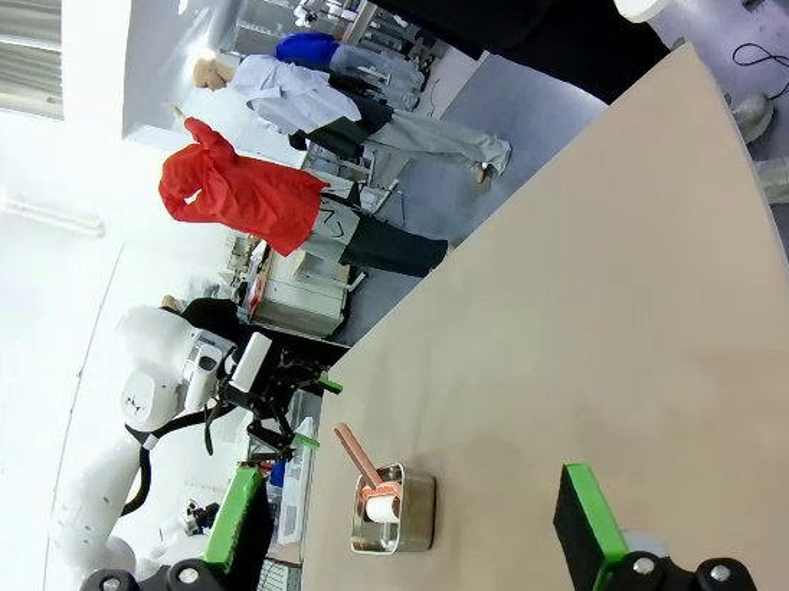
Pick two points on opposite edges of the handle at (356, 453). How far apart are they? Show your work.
Real size ≈ 10.7 cm
Edges: (339, 424), (376, 486)
Apparent size = √((376 − 339)² + (486 − 424)²) = 72 px
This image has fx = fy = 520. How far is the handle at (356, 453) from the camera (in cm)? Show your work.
Depth = focal length × real size / apparent size = 520 × 10.7 / 72 = 77.3 cm
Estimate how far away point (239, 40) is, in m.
4.169
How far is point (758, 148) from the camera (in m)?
1.204
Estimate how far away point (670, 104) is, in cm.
45.0
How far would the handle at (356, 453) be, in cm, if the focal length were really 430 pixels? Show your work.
Depth = focal length × real size / apparent size = 430 × 10.7 / 72 = 63.9 cm
